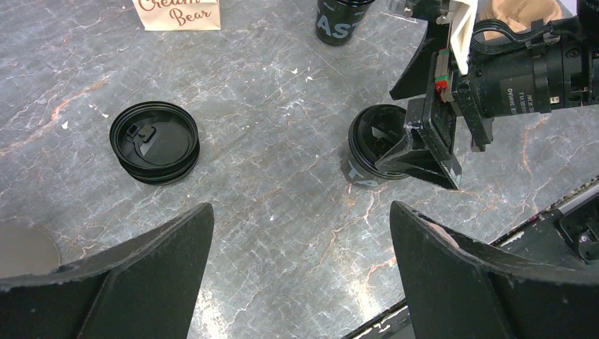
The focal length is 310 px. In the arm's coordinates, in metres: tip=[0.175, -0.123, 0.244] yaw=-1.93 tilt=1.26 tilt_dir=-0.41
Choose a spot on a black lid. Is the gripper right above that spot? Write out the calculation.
Black lid: at (155, 139)
Spot straight below the gripper: (275, 256)
Gap right in the picture ≈ -0.145 m
Gap up in the picture ≈ 0.128 m
Picture right, in the arm's axes = (cos(yaw), sin(yaw)) = (cos(-1.93), sin(-1.93)) = (-0.352, -0.936)
Picture up, in the arm's axes = (-sin(yaw), cos(yaw)) = (0.936, -0.352)
Move = gap right · picture right + gap up · picture up = -0.145 · (-0.352, -0.936) + 0.128 · (0.936, -0.352) = (0.171, 0.091) m
Target = tip + move = (0.175, -0.123) + (0.171, 0.091) = (0.346, -0.032) m
Distance to move = √(0.171² + 0.091²) = 0.194 m
Lined up (within 0.02 m)? 0.194 ≥ 0.02, so no
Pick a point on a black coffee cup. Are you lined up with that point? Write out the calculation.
Black coffee cup: at (333, 20)
Spot straight below the gripper: (275, 256)
Gap right in the picture ≈ 0.072 m
Gap up in the picture ≈ 0.322 m
Picture right, in the arm's axes = (cos(yaw), sin(yaw)) = (cos(-1.93), sin(-1.93)) = (-0.352, -0.936)
Picture up, in the arm's axes = (-sin(yaw), cos(yaw)) = (0.936, -0.352)
Move = gap right · picture right + gap up · picture up = 0.072 · (-0.352, -0.936) + 0.322 · (0.936, -0.352) = (0.276, -0.181) m
Target = tip + move = (0.175, -0.123) + (0.276, -0.181) = (0.451, -0.304) m
Distance to move = √(0.276² + (-0.181)²) = 0.330 m
Lined up (within 0.02 m)? 0.330 ≥ 0.02, so no
